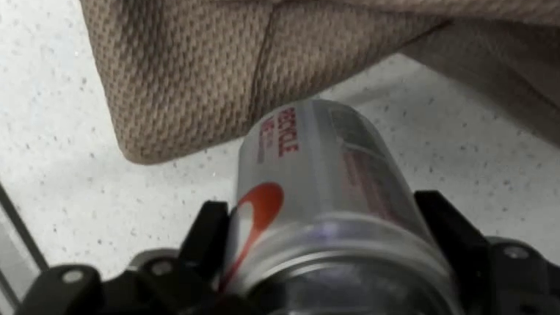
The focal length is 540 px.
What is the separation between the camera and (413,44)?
27.7 cm

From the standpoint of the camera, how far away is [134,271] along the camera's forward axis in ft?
0.40

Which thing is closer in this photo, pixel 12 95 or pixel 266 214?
pixel 266 214

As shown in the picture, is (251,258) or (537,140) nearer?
(251,258)

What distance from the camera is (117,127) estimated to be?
271mm

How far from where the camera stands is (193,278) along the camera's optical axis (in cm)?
11.4

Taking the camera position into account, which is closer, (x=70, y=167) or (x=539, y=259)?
(x=539, y=259)

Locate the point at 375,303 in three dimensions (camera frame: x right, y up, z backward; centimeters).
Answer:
(2.1, -3.2, -12.1)

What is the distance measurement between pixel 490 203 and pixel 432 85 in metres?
0.08

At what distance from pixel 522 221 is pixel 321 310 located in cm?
23.5

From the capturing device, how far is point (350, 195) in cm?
13.5

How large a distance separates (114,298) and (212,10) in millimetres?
179

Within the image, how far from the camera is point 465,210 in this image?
31.5cm

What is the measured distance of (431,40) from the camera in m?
0.27

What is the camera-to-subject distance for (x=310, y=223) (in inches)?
4.92

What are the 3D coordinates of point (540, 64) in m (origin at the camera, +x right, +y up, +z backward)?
(0.121, 0.044, -0.271)

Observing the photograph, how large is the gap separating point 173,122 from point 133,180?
5.9 centimetres
